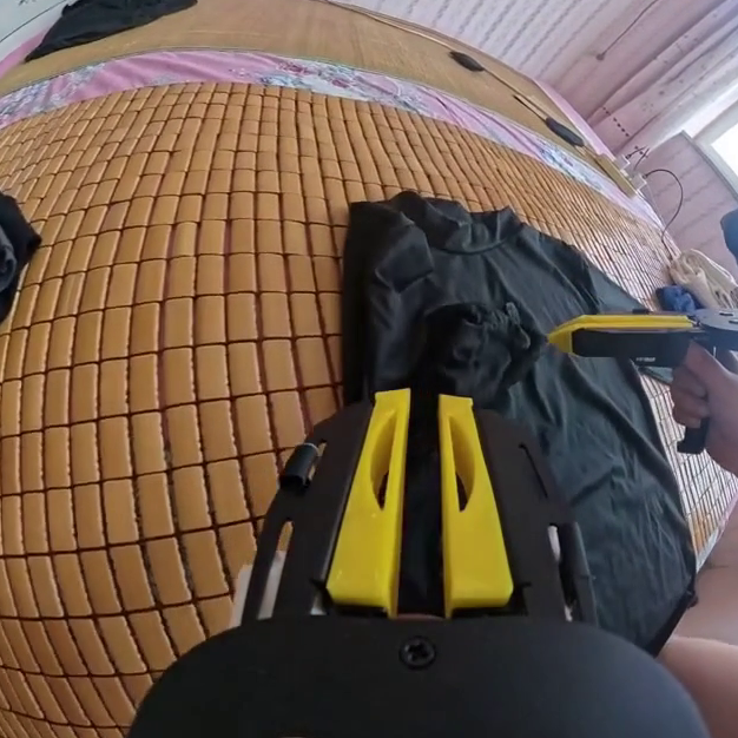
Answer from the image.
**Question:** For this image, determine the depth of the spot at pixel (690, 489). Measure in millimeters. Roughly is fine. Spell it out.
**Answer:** three hundred fifty millimetres

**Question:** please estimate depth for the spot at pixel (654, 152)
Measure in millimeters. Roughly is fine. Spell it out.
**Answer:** one thousand one hundred sixty-eight millimetres

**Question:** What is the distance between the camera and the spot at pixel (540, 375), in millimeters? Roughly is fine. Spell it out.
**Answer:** three hundred seventeen millimetres

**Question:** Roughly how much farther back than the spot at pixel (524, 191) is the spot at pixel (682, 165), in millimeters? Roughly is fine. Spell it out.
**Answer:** five hundred fifty-eight millimetres

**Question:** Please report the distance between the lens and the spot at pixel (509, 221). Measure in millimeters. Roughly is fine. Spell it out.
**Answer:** three hundred ninety-nine millimetres

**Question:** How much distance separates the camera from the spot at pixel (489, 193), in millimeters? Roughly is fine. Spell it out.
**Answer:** four hundred thirty-nine millimetres

